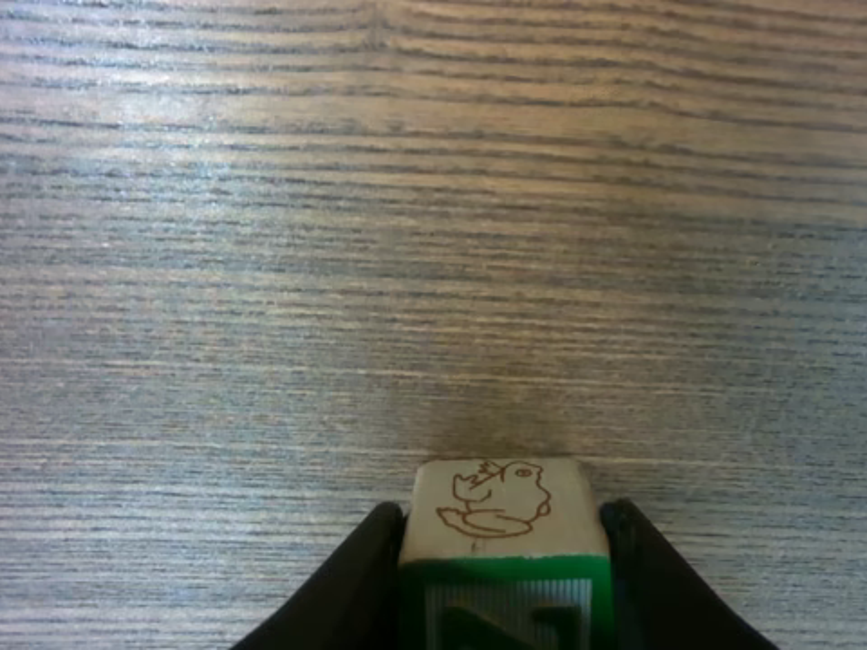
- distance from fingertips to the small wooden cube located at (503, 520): 0.4 inches
